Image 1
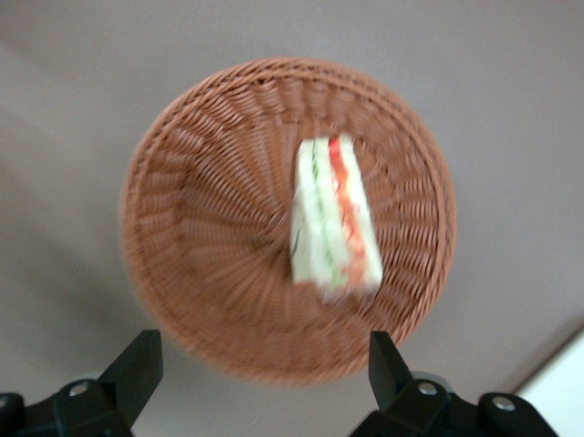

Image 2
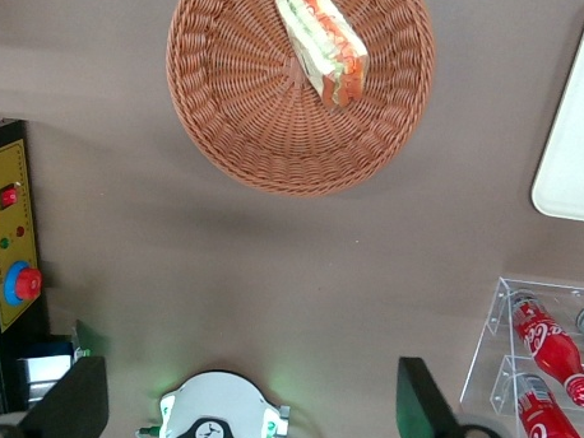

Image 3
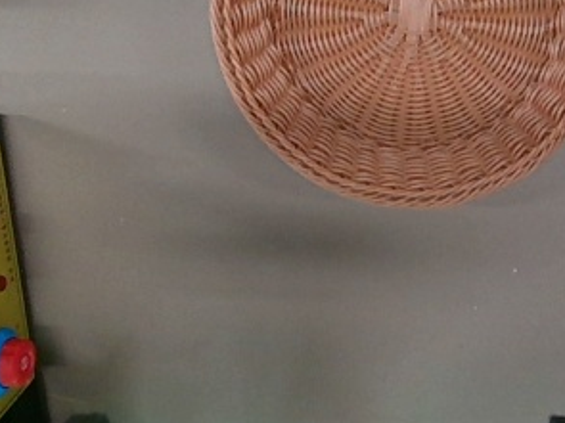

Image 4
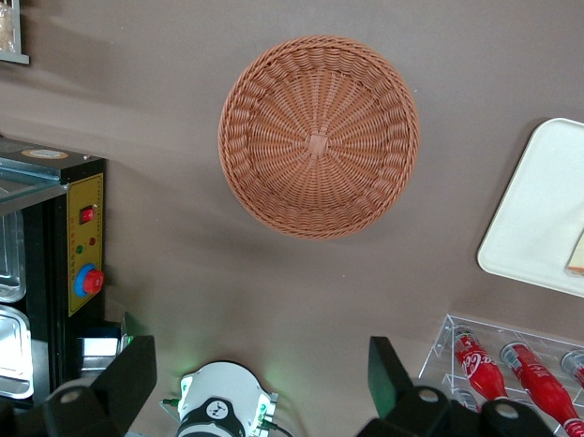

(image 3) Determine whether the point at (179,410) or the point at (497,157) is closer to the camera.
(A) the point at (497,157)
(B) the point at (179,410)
(A) the point at (497,157)
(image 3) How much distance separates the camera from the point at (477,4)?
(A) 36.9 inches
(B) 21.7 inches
(B) 21.7 inches
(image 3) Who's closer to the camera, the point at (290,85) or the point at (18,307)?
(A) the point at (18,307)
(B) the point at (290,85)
(B) the point at (290,85)
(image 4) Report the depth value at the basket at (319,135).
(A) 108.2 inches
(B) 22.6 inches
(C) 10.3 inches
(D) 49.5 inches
(B) 22.6 inches
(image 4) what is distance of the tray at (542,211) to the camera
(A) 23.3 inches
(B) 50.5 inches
(A) 23.3 inches
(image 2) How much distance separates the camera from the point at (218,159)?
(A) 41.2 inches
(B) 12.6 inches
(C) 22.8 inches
(C) 22.8 inches
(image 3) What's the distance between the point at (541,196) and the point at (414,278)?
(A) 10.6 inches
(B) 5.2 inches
(B) 5.2 inches
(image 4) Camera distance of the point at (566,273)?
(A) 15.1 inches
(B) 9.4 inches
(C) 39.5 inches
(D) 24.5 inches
(D) 24.5 inches
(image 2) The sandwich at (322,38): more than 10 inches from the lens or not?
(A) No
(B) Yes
(B) Yes
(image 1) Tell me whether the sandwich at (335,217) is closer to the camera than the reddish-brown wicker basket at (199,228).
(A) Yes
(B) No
(A) Yes
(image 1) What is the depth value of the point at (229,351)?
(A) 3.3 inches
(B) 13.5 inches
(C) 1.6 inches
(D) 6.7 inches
(B) 13.5 inches
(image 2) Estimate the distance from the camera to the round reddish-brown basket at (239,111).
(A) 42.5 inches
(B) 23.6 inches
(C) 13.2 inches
(B) 23.6 inches
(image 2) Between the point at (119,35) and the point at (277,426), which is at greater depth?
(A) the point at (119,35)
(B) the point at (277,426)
(B) the point at (277,426)
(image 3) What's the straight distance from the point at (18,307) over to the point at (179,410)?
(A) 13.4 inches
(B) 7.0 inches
(B) 7.0 inches
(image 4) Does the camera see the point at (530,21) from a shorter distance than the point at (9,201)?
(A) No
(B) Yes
(A) No
